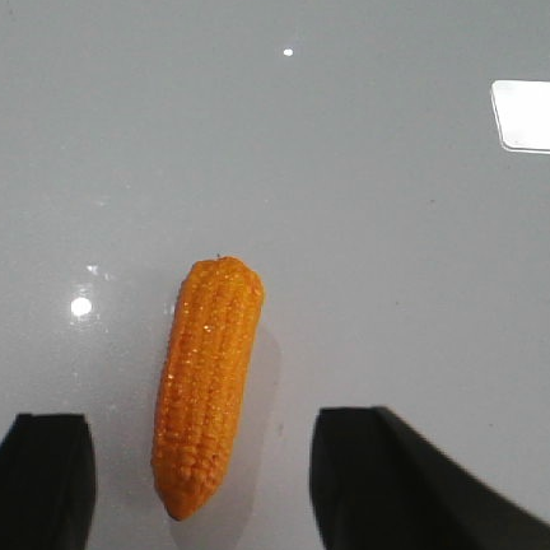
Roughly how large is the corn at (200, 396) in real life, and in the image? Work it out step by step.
Actual span ≈ 13.5 cm
Edge pixels: (176, 518), (228, 257)
Apparent span = √((228 − 176)² + (518 − 257)²) = 266 px
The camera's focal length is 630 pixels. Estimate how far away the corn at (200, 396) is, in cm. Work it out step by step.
Depth = focal length × actual span / apparent span = 630 × 13.5 / 266 = 32.0 cm
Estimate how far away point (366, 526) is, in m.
0.09
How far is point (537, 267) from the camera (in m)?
0.38
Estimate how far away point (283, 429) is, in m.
0.33
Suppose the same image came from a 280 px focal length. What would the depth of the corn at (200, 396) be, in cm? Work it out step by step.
Depth = focal length × actual span / apparent span = 280 × 13.5 / 266 = 14.2 cm
